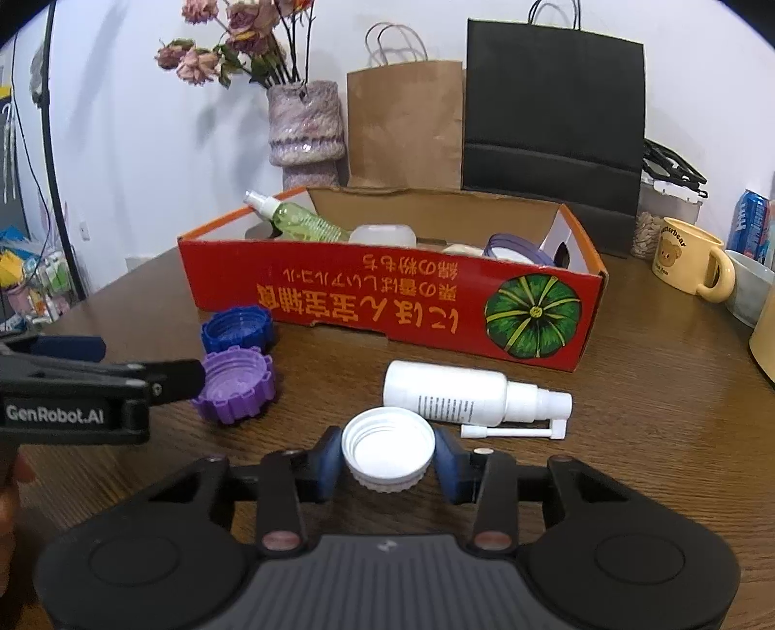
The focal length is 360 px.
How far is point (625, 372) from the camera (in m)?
0.220
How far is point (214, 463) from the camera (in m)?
0.084
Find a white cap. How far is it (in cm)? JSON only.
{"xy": [388, 448], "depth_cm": 14.4}
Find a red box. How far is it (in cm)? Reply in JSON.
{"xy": [388, 301], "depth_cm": 23.5}
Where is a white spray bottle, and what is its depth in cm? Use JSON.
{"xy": [451, 394], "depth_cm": 17.4}
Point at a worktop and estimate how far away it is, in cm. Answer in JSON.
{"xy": [654, 436], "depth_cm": 16.8}
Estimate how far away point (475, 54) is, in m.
0.358
